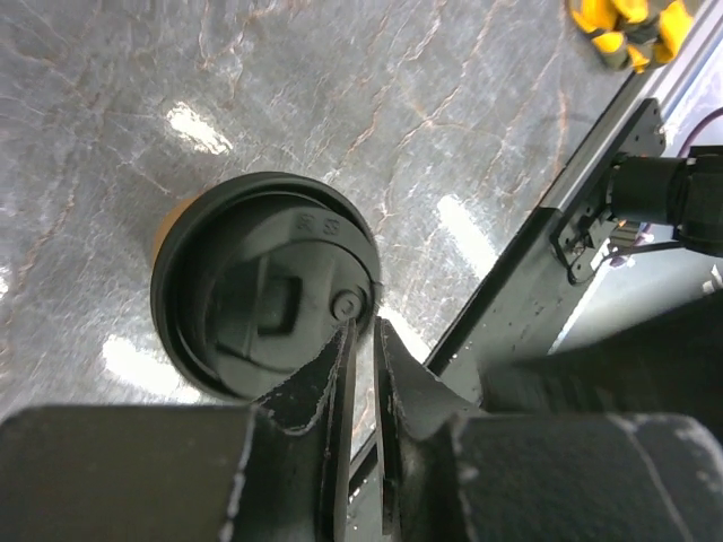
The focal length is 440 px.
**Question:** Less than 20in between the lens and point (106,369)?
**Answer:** Yes.

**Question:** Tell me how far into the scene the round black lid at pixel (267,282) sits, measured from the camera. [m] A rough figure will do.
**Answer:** 0.14

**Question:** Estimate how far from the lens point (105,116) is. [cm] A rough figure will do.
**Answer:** 20

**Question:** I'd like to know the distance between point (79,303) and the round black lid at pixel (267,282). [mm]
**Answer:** 123

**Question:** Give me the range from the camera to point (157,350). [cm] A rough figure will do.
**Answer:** 23

